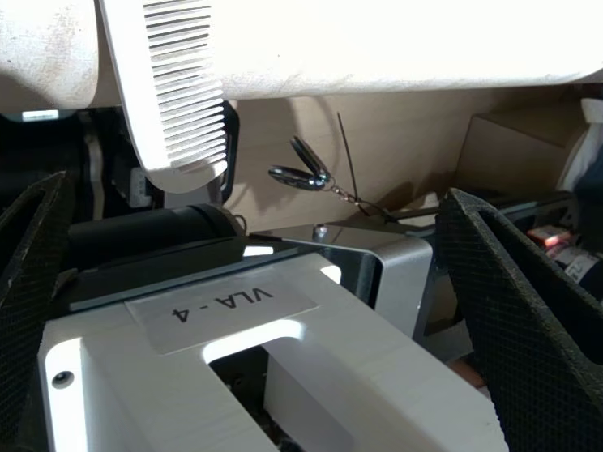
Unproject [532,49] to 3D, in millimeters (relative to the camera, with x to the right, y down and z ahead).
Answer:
(85, -66, 211)

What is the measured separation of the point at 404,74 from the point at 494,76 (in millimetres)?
58

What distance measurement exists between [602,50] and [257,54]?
6.93 inches

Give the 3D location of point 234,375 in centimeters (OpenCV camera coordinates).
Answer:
(-4.7, 10.3, 36.1)

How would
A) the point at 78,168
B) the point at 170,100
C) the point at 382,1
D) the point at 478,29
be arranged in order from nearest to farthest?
the point at 170,100 < the point at 382,1 < the point at 478,29 < the point at 78,168

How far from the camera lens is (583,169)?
49.63 inches

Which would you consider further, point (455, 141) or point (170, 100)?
point (455, 141)

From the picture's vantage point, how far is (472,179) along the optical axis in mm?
1559

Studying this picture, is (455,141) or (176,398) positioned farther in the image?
(455,141)

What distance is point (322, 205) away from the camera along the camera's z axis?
1.311m

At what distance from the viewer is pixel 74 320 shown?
263 millimetres

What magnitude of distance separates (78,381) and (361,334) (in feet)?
0.492

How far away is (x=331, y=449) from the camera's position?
331mm

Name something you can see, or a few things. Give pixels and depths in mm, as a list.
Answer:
- comb (170, 40): 114 mm

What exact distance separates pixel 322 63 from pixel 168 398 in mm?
157

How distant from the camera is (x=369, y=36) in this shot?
155 millimetres

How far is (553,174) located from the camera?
1341 mm

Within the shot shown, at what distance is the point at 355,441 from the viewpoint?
10.55 inches
